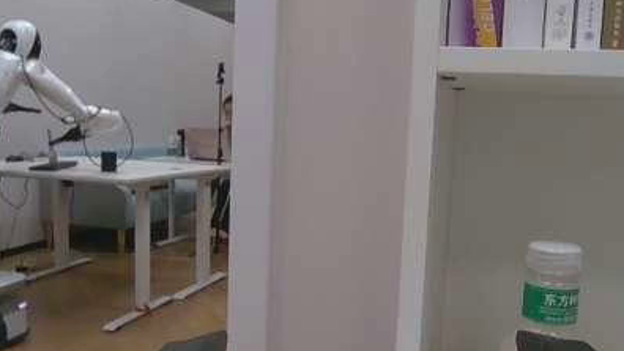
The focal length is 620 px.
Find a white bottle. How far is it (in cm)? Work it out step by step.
Pixel: (550, 298)
Opposite edges: (520, 313), (575, 327)
Apparent span = sqrt((575 - 520)**2 + (327 - 313)**2) = 57 px
True span ~ 4.1 cm
Depth = focal length * true span / apparent span = 620 * 4.1 / 57 = 44.6 cm
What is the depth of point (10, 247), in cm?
427.2
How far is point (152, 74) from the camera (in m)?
5.687
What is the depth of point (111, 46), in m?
5.152
